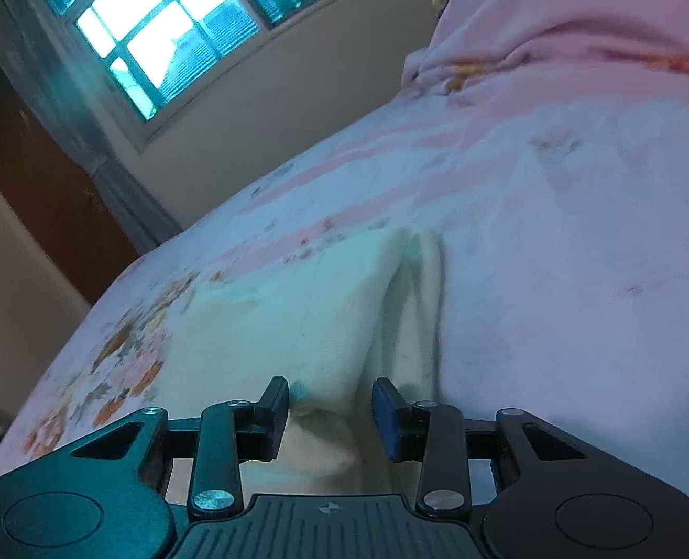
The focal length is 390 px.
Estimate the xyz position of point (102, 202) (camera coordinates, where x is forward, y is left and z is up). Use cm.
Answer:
(186.9, 135.3, 44.5)

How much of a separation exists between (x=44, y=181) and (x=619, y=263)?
2.668 metres

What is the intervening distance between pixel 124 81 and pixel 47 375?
62.61 inches

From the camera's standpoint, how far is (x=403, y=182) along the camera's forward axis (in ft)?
1.295

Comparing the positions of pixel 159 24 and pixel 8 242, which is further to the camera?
pixel 8 242

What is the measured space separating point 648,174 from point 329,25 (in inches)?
61.64

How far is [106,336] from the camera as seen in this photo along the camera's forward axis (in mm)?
692

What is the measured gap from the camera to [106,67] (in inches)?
60.41

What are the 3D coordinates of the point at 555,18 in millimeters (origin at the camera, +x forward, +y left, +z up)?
(311, -234, 288)

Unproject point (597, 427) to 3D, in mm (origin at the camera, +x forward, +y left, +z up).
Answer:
(115, -94, -54)

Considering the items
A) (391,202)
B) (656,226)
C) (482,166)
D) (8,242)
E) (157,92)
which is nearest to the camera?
(656,226)

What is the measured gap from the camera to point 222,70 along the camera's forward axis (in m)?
1.518

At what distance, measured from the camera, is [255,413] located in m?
0.096

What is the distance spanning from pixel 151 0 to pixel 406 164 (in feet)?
6.218

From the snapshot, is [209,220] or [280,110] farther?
[280,110]

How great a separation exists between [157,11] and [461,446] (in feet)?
7.060

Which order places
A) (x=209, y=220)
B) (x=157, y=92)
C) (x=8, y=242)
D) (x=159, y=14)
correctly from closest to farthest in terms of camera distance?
(x=209, y=220)
(x=159, y=14)
(x=157, y=92)
(x=8, y=242)

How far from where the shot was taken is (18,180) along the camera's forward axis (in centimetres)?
184.0

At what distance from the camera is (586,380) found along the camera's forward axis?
0.131 m

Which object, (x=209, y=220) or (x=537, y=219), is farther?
(x=209, y=220)

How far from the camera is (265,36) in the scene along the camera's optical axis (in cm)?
143.2

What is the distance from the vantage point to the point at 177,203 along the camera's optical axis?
1875mm

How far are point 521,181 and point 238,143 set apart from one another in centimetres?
164.5
